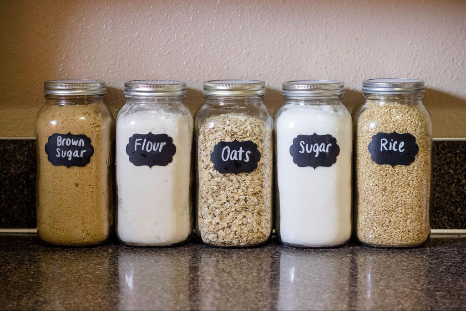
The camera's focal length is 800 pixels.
Operator: Tell me how far it is between the brown sugar seen at <75, 185> and the silver metal lid seen at <234, 88>. Reply in plain English.
Robot: roughly 0.259 metres
Operator: Report the depth value at the brown sugar. Reply in plain English.
Robot: That's 1.120 metres.
Operator: What is the distance between the camera and the silver metal lid seen at <234, 88>? Reply in plain English.
Robot: It's 1.119 metres away.
